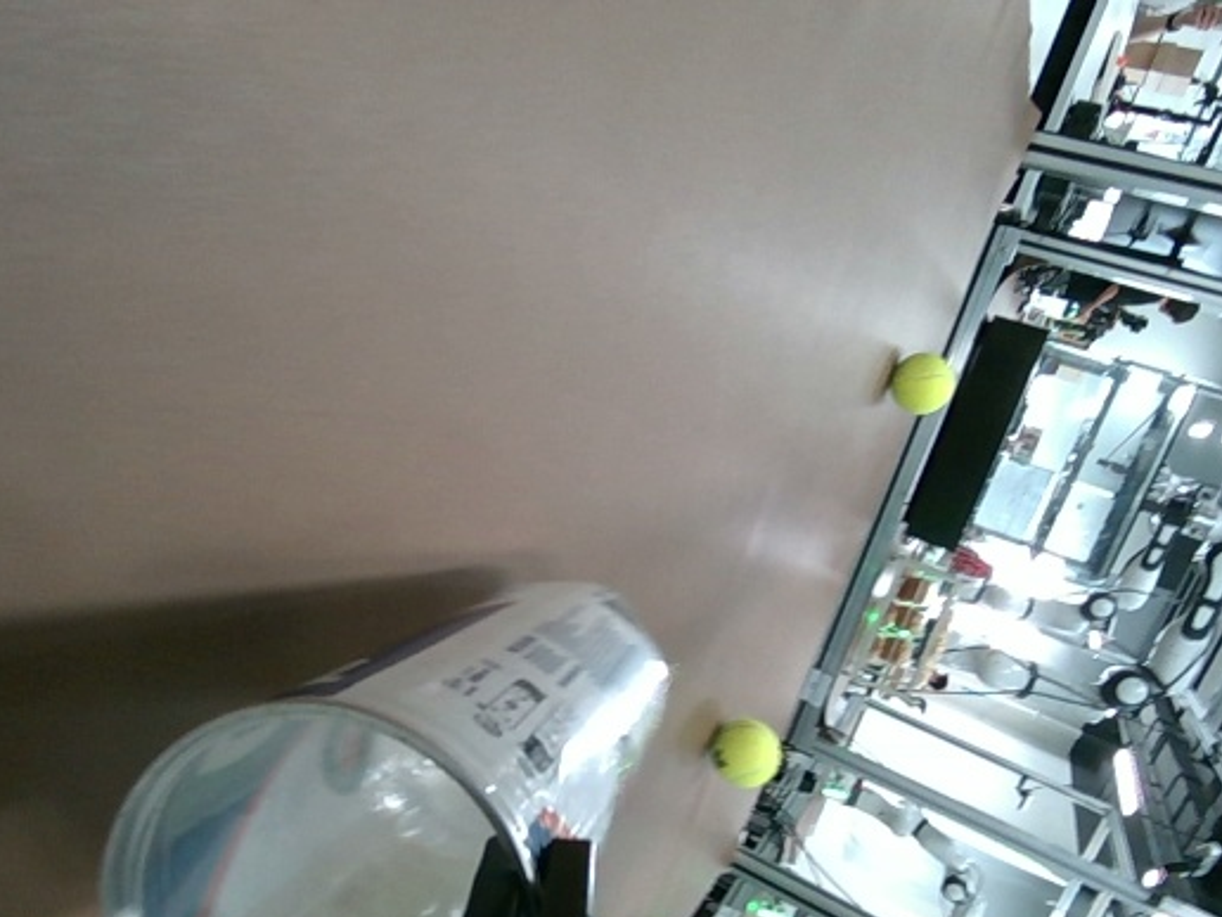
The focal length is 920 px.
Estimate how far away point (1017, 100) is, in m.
1.065
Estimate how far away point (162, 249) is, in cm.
16.0
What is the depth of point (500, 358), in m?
0.276
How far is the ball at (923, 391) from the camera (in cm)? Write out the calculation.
Physical size ≈ 6.5 cm
Edge pixels: (923, 354), (923, 413)
Size in the image = 413 - 354 = 59 px
Distance from the camera = focal length · physical size / size in the image = 920 · 6.5 / 59 = 101.4 cm
